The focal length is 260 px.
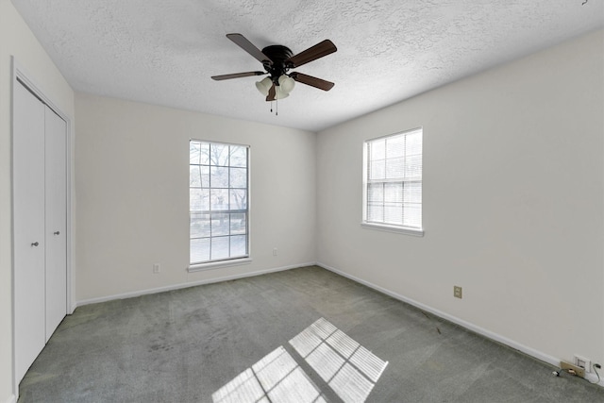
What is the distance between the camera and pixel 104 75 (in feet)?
8.56

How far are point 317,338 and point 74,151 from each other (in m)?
3.43

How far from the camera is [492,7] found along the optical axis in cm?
166

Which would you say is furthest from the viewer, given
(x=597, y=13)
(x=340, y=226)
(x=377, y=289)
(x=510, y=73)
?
(x=340, y=226)

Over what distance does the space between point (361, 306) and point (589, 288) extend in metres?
1.94

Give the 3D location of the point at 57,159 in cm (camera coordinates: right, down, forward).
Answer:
(-242, -42, 255)

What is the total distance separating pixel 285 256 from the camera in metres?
4.61

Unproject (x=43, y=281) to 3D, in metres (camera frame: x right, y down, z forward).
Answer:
(-2.25, 0.70, 2.25)

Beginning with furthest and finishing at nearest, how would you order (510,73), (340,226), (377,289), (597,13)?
(340,226) > (377,289) > (510,73) > (597,13)

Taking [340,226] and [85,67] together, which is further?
[340,226]

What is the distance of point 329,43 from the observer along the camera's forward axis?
1.65m

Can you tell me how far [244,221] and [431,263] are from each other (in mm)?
2785

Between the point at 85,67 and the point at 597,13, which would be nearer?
the point at 597,13

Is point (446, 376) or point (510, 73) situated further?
point (510, 73)

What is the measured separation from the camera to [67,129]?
283 centimetres

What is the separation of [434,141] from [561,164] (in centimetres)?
110

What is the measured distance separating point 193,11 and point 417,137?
8.56 feet

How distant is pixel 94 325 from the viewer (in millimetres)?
2623

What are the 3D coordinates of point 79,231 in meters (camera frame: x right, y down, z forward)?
(-2.64, 0.36, 3.07)

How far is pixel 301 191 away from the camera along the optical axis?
188 inches

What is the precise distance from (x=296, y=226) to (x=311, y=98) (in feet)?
7.64

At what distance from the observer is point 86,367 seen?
6.50ft

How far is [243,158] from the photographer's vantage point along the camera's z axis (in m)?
4.23
